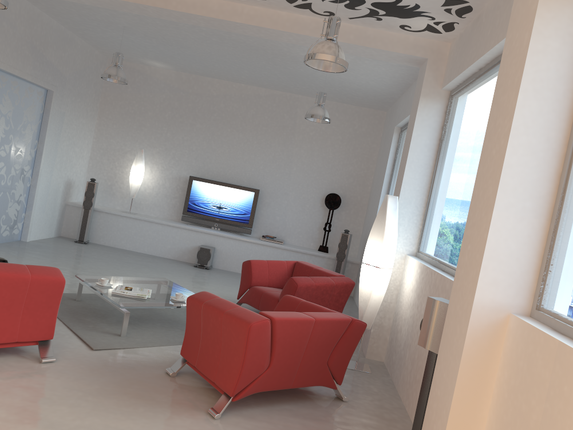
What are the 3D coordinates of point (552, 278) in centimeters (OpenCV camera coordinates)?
(135, 32, 259)

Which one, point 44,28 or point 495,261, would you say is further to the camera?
point 44,28

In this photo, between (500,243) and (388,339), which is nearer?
(500,243)

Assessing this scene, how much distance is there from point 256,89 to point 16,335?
7056 mm

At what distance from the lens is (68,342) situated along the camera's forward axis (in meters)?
4.27

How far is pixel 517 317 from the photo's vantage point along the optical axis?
261cm

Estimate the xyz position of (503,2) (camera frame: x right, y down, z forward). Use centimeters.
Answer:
(166, -163, 388)

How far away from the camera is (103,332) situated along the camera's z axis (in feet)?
15.2

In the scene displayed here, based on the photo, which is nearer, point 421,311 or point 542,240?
point 542,240

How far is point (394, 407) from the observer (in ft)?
14.1

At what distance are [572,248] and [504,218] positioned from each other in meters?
0.35

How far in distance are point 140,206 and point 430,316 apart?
7721 mm

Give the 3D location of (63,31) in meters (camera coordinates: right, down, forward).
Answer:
(-3.56, -2.93, 8.07)

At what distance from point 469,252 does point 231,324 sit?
1648mm

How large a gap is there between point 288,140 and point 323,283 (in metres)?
4.53

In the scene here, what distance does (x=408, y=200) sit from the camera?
547 centimetres

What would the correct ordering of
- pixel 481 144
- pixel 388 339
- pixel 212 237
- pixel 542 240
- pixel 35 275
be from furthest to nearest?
pixel 212 237, pixel 388 339, pixel 481 144, pixel 35 275, pixel 542 240

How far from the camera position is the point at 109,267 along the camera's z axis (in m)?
7.57

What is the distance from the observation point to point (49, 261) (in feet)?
23.3

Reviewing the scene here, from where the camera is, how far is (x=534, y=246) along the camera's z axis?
2679 mm

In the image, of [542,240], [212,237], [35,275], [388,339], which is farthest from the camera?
[212,237]

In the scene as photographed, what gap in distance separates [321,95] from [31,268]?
4.71 meters

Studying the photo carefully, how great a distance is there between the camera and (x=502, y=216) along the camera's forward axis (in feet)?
8.79
